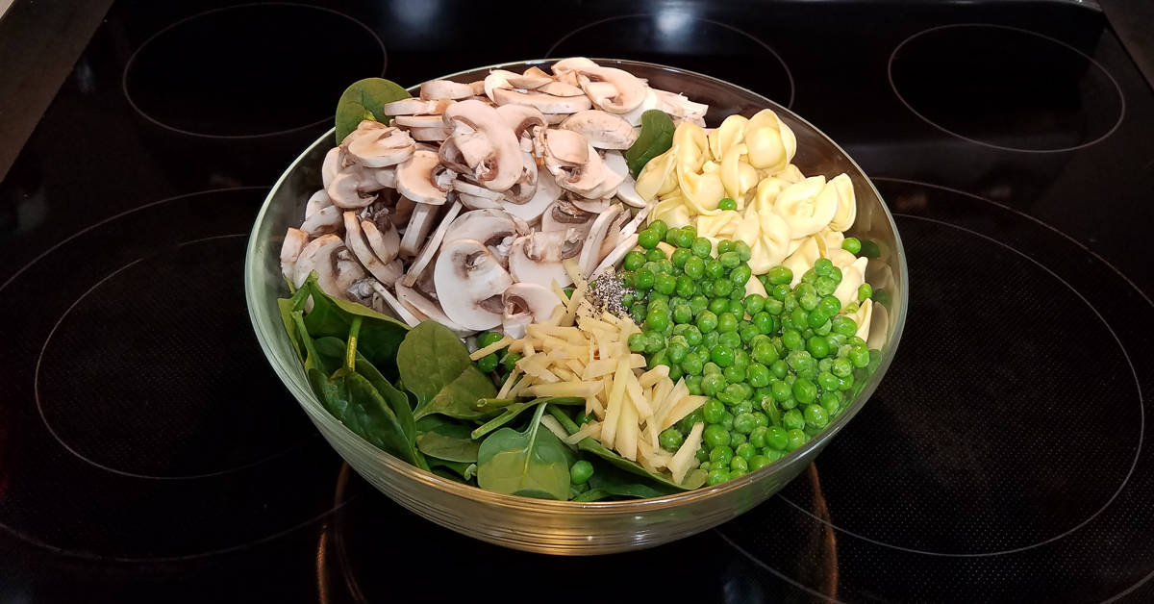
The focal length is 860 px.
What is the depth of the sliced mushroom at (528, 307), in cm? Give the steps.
Opposite edges: (504, 302), (563, 302)
Real size ≈ 2.6 cm
Apparent size = 563 − 504 = 59 px
Distance = focal length × real size / apparent size = 860 × 2.6 / 59 = 37.9 cm
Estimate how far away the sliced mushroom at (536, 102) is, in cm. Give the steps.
Opposite edges: (493, 99), (592, 106)
Real size ≈ 4.7 cm
Apparent size = √((592 − 493)² + (106 − 99)²) = 99 px
Distance = focal length × real size / apparent size = 860 × 4.7 / 99 = 40.8 cm
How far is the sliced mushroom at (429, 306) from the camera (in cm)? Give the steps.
Opposite edges: (394, 286), (466, 337)
Real size ≈ 3.9 cm
Apparent size = √((466 − 394)² + (337 − 286)²) = 88 px
Distance = focal length × real size / apparent size = 860 × 3.9 / 88 = 38.1 cm
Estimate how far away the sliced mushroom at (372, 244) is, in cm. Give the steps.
Opposite edges: (343, 212), (397, 281)
Real size ≈ 3.8 cm
Apparent size = √((397 − 343)² + (281 − 212)²) = 88 px
Distance = focal length × real size / apparent size = 860 × 3.8 / 88 = 37.1 cm
